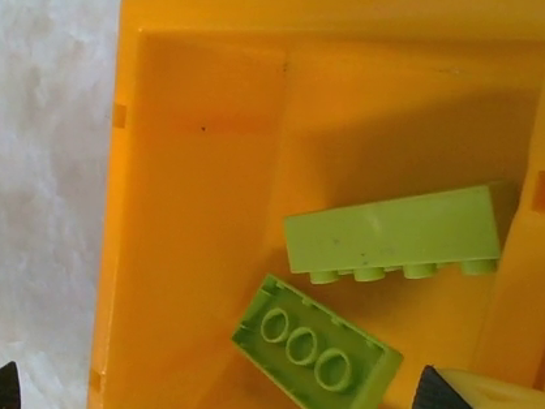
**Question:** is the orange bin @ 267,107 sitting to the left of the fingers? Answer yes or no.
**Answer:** no

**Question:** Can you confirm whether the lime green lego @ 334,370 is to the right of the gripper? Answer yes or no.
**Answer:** yes

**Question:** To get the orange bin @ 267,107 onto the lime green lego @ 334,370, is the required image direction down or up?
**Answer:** down

